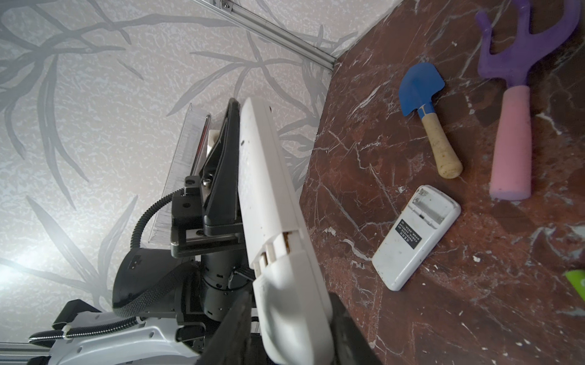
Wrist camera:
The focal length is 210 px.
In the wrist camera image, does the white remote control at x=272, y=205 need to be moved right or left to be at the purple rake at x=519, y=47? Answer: Right.
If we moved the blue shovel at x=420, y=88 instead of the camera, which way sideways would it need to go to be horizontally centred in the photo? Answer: Left.
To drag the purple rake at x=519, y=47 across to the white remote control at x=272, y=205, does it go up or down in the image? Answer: Down.
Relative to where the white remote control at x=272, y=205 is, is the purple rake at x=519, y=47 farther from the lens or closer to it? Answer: Farther.
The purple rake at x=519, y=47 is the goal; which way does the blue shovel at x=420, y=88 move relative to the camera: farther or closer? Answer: Closer.
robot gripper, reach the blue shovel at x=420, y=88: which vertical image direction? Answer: Up.
